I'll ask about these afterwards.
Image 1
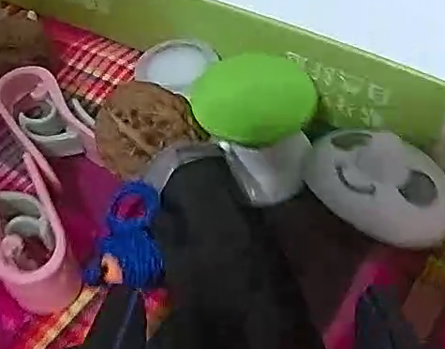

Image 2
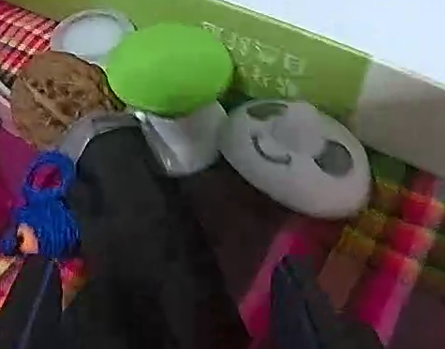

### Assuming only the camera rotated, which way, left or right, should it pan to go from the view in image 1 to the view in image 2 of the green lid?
right

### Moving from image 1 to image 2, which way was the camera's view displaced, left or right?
right

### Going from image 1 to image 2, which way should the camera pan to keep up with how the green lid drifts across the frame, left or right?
left

